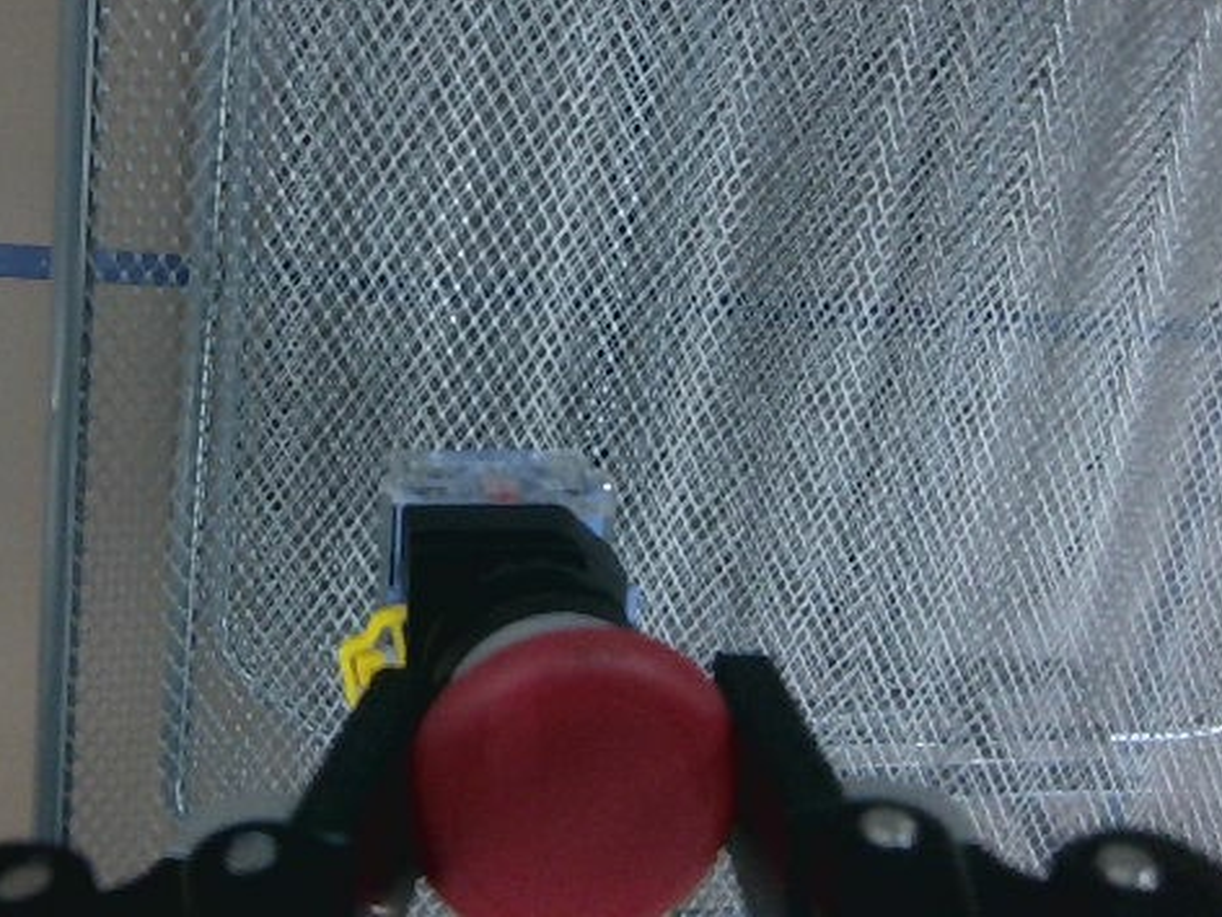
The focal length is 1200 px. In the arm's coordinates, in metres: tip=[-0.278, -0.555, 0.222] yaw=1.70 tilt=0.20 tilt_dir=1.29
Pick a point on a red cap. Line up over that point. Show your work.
Red cap: pixel (568, 760)
Spot straight below the gripper: (562, 729)
Offset right in the image ~ -0.005 m
Offset up in the image ~ 0.010 m, after correcting for the viewing angle (in raw pixels, the point is below the landing spot)
Image right, in the arm's axes = (cos(yaw), sin(yaw)) = (cos(1.70), sin(1.70)) = (-0.129, 0.992)
Image up, in the arm's axes = (-sin(yaw), cos(yaw)) = (-0.992, -0.129)
Move = offset right * image right + offset up * image up = -0.005 * (-0.129, 0.992) + 0.010 * (-0.992, -0.129) = (-0.009, -0.006) m
Target = tip + move = (-0.278, -0.555) + (-0.009, -0.006) = (-0.287, -0.561) m
Distance to move = sqrt((-0.009)**2 + (-0.006)**2) = 0.011 m
Lined up already (within 0.02 m)? 0.011 < 0.02, so yes
